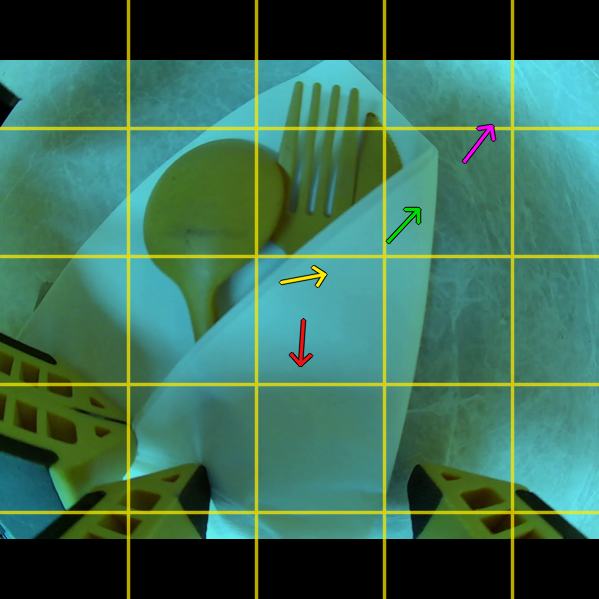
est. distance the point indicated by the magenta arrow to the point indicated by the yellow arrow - 85 millimeters.
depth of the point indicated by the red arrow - 82 millimeters.
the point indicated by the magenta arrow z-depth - 80 millimeters.
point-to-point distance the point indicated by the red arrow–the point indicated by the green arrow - 53 millimeters.
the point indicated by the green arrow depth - 79 millimeters.
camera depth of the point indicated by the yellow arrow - 79 millimeters.
